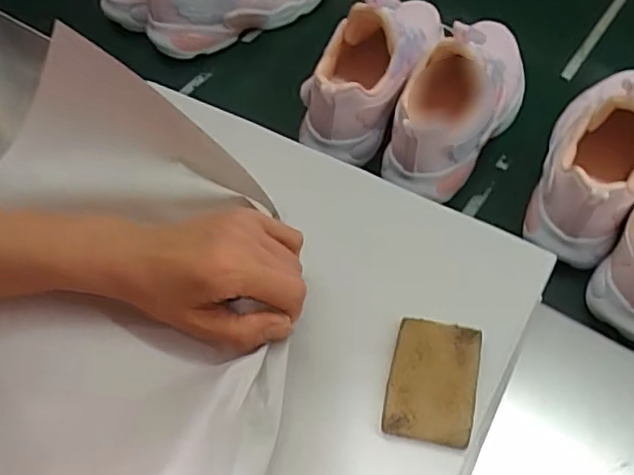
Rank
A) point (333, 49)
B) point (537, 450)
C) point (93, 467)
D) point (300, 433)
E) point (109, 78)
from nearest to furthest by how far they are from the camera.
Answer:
point (93, 467) < point (300, 433) < point (109, 78) < point (333, 49) < point (537, 450)

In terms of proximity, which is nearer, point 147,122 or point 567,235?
point 147,122

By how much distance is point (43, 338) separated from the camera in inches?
15.13

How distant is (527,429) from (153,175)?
1000mm

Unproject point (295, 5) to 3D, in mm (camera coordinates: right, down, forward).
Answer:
(-22, -252, 656)

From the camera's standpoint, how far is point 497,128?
0.546 metres

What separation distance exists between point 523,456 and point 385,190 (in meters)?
0.941

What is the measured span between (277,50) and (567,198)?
0.355m

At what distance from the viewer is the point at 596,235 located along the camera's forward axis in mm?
449

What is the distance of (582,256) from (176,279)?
316 mm

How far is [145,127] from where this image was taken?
40.5 centimetres

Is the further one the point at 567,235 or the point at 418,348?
the point at 567,235

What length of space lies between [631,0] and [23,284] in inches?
27.87

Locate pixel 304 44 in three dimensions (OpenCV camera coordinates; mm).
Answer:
(-13, -209, 654)

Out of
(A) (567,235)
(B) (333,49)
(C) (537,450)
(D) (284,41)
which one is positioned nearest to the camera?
(A) (567,235)

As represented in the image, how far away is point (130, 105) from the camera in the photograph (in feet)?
1.317

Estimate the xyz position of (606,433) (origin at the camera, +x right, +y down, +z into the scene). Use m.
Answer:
(0.545, 0.370, 1.073)

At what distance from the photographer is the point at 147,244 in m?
0.348

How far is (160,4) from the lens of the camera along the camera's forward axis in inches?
24.28

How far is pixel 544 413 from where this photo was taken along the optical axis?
1.121 meters

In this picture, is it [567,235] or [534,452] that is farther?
[534,452]

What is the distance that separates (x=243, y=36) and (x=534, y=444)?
957 millimetres

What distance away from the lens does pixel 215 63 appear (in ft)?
2.127
